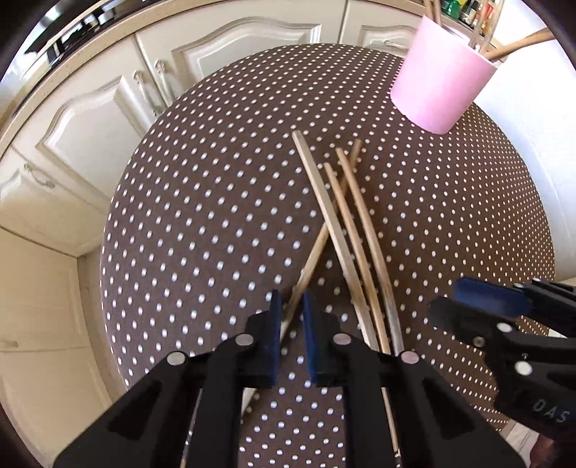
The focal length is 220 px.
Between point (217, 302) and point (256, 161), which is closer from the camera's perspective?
point (217, 302)

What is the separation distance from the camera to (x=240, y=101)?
0.557ft

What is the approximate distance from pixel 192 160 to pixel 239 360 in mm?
146

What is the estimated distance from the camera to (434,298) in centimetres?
13.5

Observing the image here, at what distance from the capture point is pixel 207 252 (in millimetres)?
136

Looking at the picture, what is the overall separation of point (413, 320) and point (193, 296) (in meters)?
0.149

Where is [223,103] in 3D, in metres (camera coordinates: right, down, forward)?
(-0.061, -0.126, 0.168)

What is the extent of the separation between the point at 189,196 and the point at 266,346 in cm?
11.7

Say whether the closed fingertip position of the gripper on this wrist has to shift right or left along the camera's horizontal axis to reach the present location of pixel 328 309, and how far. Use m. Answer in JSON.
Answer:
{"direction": "right", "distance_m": 0.025}

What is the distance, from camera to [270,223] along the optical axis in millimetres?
143

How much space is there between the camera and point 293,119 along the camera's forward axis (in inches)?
6.52

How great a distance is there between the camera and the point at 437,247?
5.69 inches

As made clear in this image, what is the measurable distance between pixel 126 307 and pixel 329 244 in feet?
0.494

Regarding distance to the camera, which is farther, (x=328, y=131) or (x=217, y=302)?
(x=328, y=131)

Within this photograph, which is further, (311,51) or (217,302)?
(311,51)

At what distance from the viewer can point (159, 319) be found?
0.402 feet

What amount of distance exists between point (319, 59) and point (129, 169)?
238 millimetres

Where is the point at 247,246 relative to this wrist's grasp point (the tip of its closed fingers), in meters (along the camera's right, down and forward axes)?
(-0.026, -0.031, 0.008)

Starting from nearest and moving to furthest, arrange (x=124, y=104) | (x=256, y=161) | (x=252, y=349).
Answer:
(x=252, y=349), (x=256, y=161), (x=124, y=104)

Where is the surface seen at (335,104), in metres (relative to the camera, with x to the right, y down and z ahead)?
(0.042, -0.126, 0.174)

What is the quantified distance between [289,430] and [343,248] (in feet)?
0.425

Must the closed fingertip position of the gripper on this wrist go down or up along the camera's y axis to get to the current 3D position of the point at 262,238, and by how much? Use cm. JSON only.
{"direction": "up", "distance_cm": 3.7}

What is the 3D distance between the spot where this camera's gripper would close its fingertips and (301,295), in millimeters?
7

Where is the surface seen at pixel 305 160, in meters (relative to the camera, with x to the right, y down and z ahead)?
(0.011, -0.057, 0.150)

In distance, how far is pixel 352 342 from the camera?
7.6 centimetres

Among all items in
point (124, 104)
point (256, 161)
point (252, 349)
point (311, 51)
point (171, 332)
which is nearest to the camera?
point (252, 349)

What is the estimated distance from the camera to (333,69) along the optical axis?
19.2 centimetres
